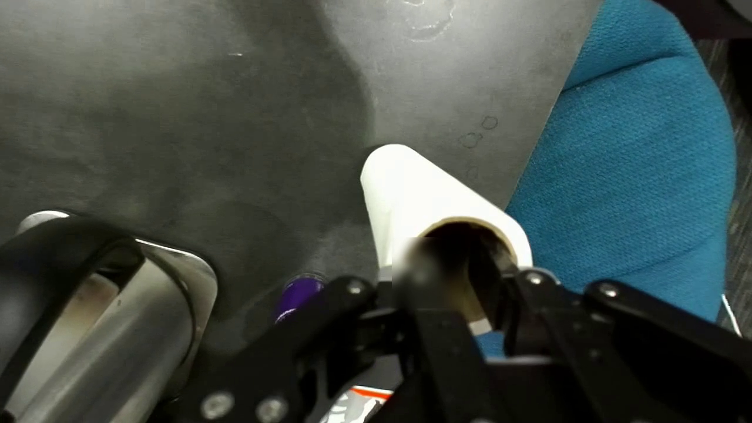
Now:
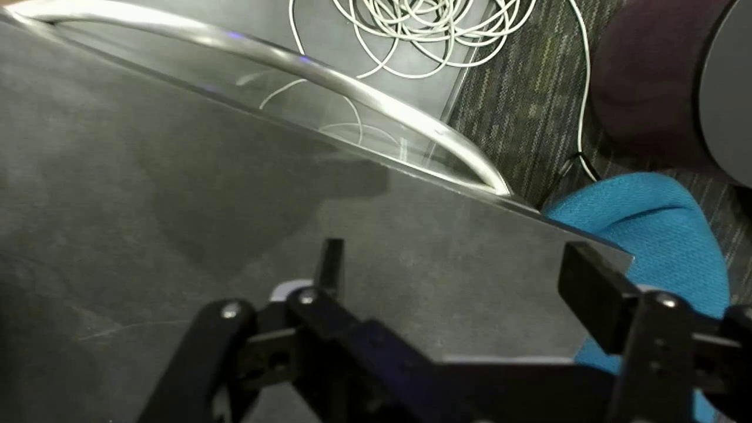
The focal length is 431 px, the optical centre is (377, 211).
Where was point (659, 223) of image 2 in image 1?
[656, 73]
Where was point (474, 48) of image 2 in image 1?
out of view
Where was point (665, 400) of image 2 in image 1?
on the gripper
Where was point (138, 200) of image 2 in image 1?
out of view
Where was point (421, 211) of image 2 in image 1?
out of view
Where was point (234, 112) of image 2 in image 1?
out of view
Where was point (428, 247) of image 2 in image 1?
out of view
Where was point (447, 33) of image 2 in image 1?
out of view
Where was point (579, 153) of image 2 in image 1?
hidden
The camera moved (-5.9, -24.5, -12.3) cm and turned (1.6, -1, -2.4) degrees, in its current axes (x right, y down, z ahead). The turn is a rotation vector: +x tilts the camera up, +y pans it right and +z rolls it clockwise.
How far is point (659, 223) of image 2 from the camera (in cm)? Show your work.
In image 1: (656, 73)
Lens distortion: small
With the camera's turn undone = (656, 73) rotated by (-1.6, 1, 2.4) degrees = (670, 97)
Shift in y = 97 - 223 = -126 px
Pixels from centre = 97 - 211 = -114 px
Depth = (focal length · move down - pixels from centre · move ahead) / shift = (431 · (-24.5) - (-114) · (-12.3)) / (-126) = (-10559.5 - 1402.2) / (-126) = -11961.7 / (-126) = 94.9 cm
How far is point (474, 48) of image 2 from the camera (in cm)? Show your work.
In image 1: out of view, so can't triangulate
Estimated depth ≈ 118.1 cm
